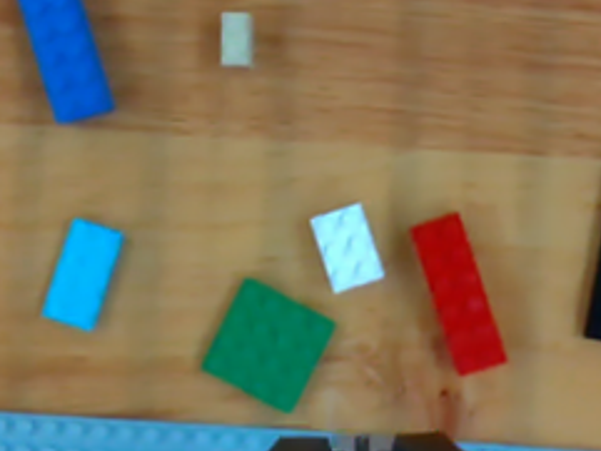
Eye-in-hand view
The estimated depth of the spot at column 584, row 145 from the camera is 34 cm.
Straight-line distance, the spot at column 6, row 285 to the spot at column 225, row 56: 10 cm.
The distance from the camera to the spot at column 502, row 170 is 35 cm.
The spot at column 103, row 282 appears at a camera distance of 36 cm.
